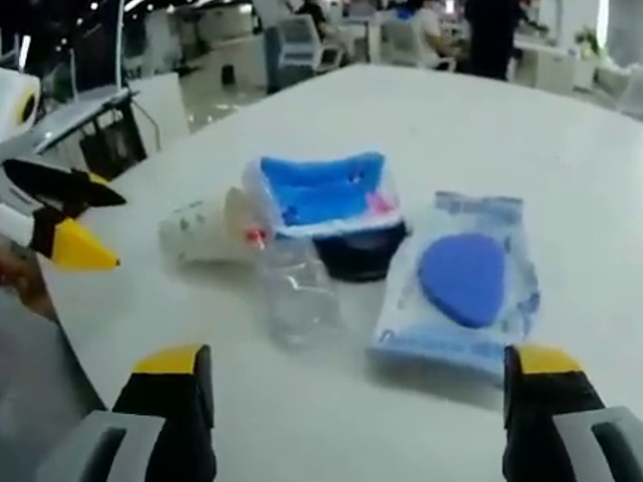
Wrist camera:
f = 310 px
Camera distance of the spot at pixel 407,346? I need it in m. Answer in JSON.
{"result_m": 0.186}

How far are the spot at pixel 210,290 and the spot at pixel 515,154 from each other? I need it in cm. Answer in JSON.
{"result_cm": 47.0}

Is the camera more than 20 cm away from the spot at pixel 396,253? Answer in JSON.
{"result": true}

